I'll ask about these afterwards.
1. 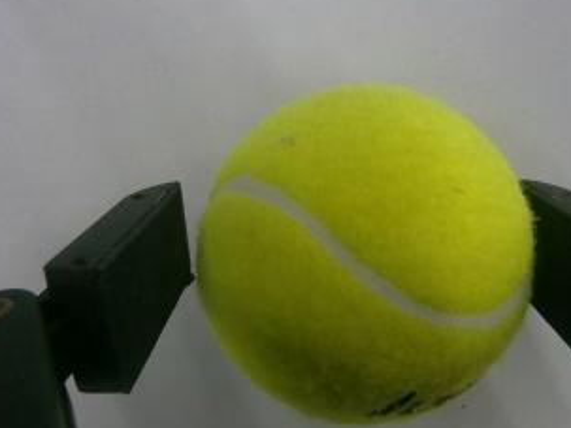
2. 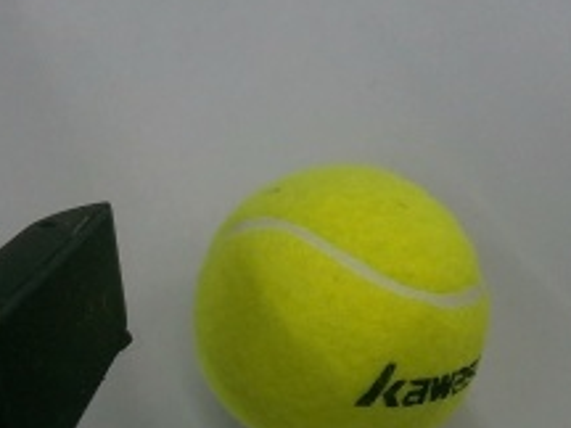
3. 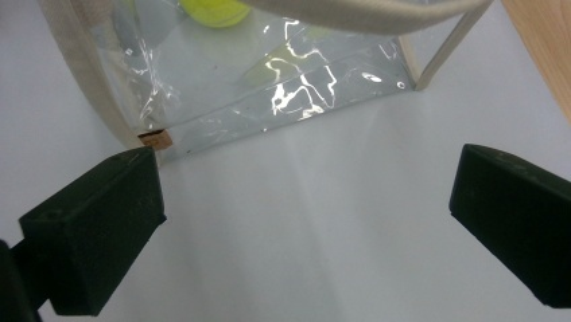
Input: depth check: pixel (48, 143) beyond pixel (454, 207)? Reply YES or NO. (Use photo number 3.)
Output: YES
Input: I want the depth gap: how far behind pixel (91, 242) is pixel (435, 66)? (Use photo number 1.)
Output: By about 39 millimetres.
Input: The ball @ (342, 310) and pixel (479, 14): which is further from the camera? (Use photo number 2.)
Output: pixel (479, 14)
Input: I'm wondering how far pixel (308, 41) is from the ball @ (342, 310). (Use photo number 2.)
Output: Straight line: 131 millimetres.
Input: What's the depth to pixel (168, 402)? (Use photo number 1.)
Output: 134 millimetres, roughly.
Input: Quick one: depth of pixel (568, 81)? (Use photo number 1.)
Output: It's about 108 millimetres away.
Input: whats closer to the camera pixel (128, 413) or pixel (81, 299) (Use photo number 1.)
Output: Should be pixel (81, 299).
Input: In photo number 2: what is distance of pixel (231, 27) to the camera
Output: Approximately 212 millimetres.
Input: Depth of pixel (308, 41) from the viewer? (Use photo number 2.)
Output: The depth is 207 millimetres.
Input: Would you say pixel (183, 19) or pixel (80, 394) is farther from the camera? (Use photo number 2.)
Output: Pixel (183, 19), by depth.
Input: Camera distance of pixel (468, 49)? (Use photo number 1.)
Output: Maybe 112 millimetres.
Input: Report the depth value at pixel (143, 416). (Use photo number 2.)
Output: Depth: 158 millimetres.
